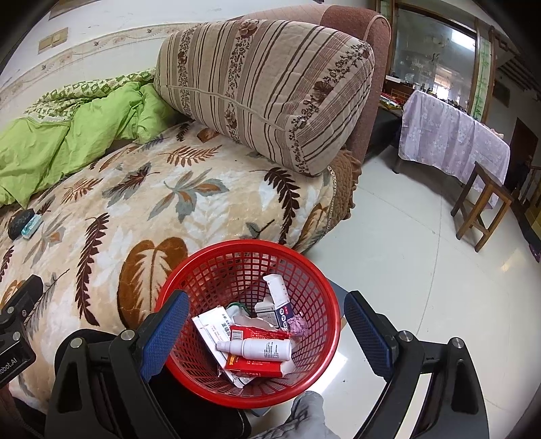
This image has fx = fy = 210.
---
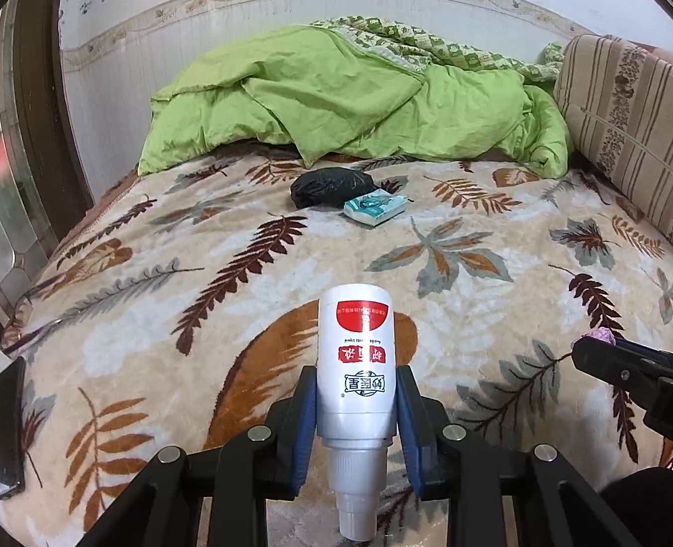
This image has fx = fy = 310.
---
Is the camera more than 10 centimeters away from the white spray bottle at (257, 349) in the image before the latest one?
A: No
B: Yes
B
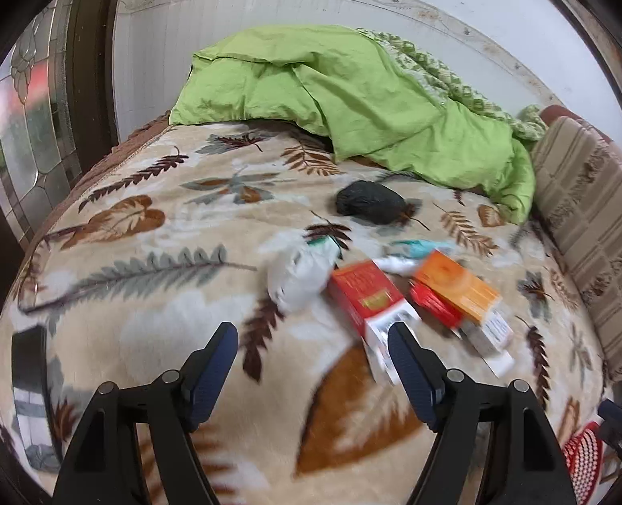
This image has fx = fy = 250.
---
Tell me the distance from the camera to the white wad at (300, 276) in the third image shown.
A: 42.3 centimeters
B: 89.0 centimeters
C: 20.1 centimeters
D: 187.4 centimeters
C
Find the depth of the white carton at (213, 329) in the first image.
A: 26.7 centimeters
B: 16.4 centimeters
A
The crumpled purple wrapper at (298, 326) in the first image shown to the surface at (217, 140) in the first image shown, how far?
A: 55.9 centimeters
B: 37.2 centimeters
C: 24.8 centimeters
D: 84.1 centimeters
A
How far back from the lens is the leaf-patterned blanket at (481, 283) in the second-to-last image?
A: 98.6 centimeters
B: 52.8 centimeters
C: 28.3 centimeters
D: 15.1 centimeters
C
